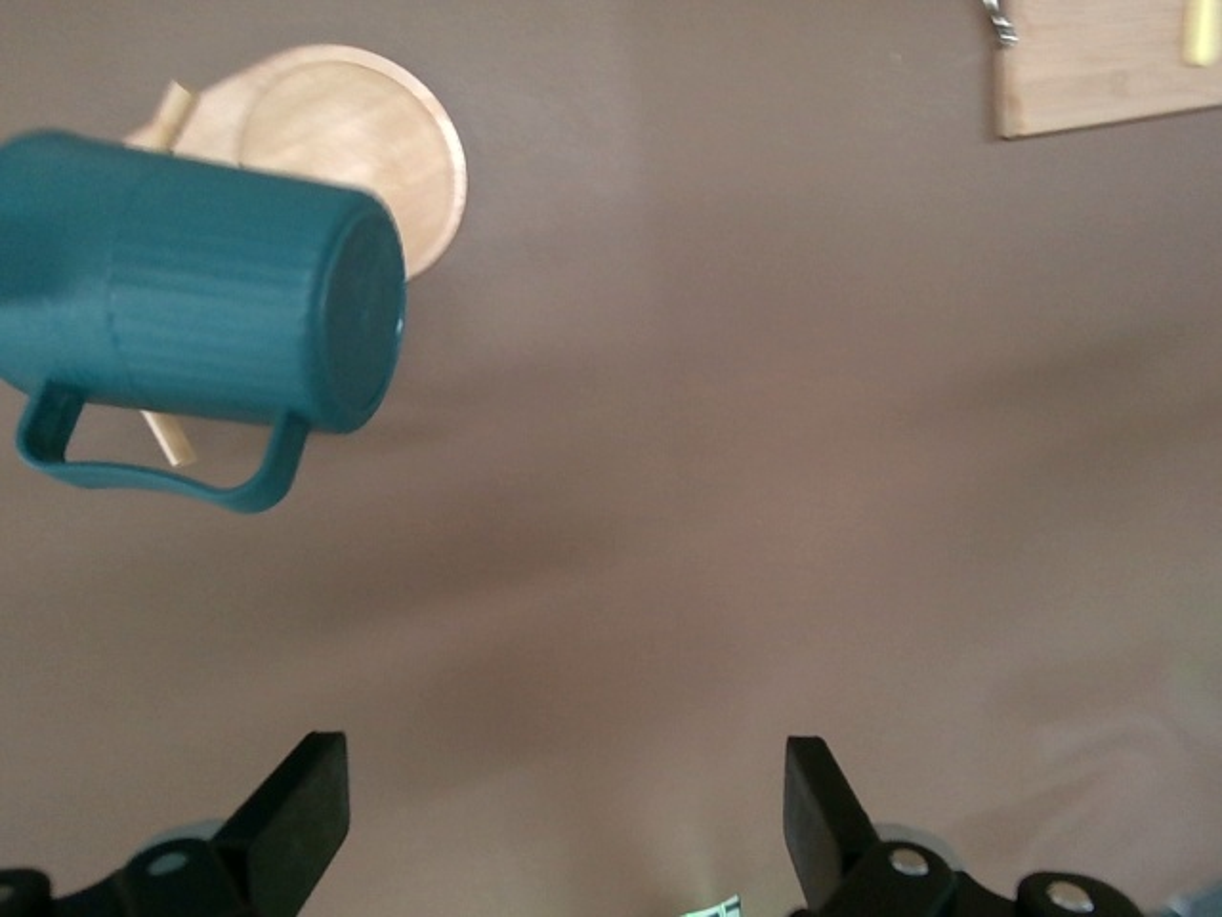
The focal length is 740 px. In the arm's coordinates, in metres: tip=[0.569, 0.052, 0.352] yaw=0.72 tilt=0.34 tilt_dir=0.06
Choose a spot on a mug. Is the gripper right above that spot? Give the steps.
Mug: at (172, 285)
Going straight down, the gripper lands at: (453, 413)
Error right in the picture ≈ -0.084 m
Error up in the picture ≈ 0.099 m
Picture right, in the arm's axes = (cos(yaw), sin(yaw)) = (cos(0.72), sin(0.72)) = (0.752, 0.659)
Picture up, in the arm's axes = (-sin(yaw), cos(yaw)) = (-0.659, 0.752)
Move = error right * picture right + error up * picture up = -0.084 * (0.752, 0.659) + 0.099 * (-0.659, 0.752) = (-0.128, 0.019) m
Goal = tip + move = (0.569, 0.052) + (-0.128, 0.019) = (0.441, 0.071) m
Length of the move = sqrt((-0.128)^2 + 0.019^2) = 0.129 m
Lined up (within 0.02 m)? 0.129 >= 0.02, so no
